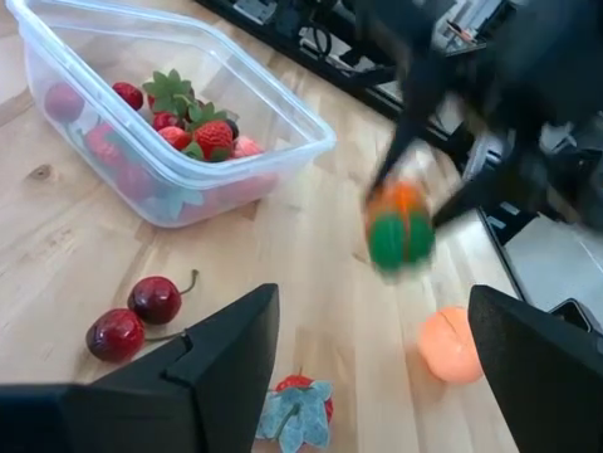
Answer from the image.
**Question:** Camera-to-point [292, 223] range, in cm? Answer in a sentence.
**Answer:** The distance between the lens and point [292, 223] is 34.9cm.

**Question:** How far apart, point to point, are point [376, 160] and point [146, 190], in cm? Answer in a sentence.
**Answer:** Point [376, 160] and point [146, 190] are 38.0cm apart.

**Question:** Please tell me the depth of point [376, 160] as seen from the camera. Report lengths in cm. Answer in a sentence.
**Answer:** In this image, the depth of point [376, 160] is roughly 56.8cm.

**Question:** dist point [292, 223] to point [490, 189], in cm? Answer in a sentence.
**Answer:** From point [292, 223] to point [490, 189] it is 17.5cm.

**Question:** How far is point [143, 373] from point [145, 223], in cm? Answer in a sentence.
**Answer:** Measured in 3D, the distance from point [143, 373] to point [145, 223] is 21.5cm.

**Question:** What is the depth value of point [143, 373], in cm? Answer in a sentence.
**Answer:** From the viewpoint of this photo, point [143, 373] is 6.2cm away.

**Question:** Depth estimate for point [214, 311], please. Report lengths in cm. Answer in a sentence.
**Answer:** Seen from the camera, point [214, 311] lies at a depth of 24.0cm.

